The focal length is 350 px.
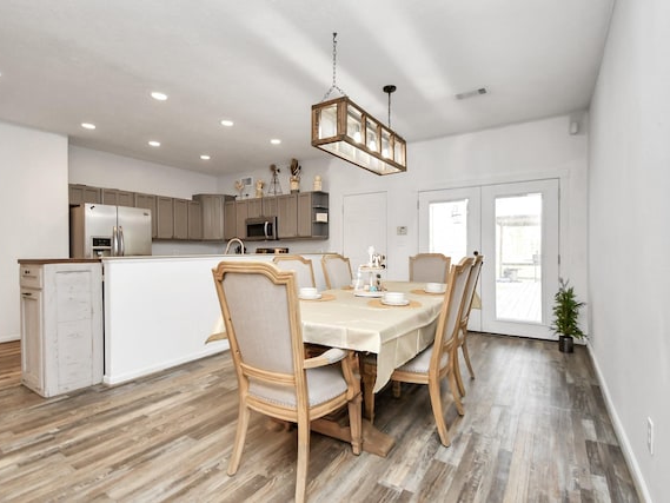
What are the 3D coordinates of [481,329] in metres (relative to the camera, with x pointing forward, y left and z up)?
(4.63, -1.95, -1.04)

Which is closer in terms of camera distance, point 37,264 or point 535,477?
point 535,477

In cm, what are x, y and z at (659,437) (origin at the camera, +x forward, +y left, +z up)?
(133, -126, -72)

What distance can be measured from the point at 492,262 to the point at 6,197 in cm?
615

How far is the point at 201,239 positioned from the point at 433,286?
5.27 metres

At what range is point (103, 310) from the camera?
9.86ft

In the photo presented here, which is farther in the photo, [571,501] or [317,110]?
[317,110]

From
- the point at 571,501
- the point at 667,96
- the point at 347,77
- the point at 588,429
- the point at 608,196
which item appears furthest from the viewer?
the point at 347,77

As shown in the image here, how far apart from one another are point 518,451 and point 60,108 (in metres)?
5.21

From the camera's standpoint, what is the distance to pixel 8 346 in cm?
421

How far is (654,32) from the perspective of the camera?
4.67 ft

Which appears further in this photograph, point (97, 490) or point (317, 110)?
point (317, 110)

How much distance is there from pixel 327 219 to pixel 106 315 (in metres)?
3.67

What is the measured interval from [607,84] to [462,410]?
8.59 ft

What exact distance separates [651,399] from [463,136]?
12.9 ft

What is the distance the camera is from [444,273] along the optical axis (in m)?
3.71

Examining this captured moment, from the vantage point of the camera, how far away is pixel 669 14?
123 centimetres

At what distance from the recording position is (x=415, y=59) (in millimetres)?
2864

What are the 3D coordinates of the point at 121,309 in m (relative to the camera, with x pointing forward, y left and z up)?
(3.01, 1.82, -0.49)

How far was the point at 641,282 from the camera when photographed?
162 centimetres

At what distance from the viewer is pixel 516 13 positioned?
2.29 m

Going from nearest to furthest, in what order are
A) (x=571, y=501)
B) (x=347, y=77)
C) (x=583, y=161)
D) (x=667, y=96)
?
(x=667, y=96) → (x=571, y=501) → (x=347, y=77) → (x=583, y=161)

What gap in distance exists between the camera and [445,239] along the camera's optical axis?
192 inches
